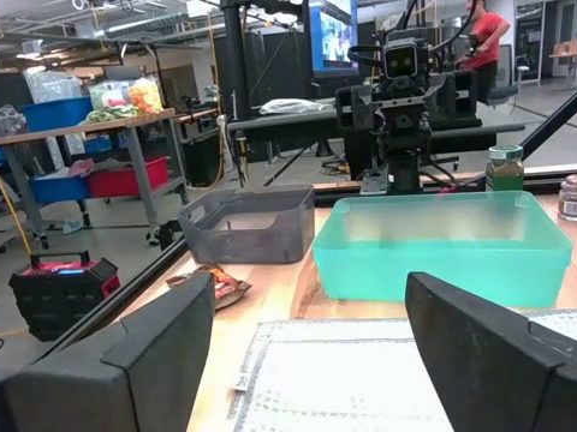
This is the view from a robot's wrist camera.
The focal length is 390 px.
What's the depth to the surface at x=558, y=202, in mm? 639 millimetres
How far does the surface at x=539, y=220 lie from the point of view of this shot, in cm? 45.7 centimetres
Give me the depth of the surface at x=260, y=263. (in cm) 57.3 centimetres
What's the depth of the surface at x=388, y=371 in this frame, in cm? 33.0 centimetres
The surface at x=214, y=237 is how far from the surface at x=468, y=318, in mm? 519 millimetres
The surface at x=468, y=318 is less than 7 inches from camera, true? yes
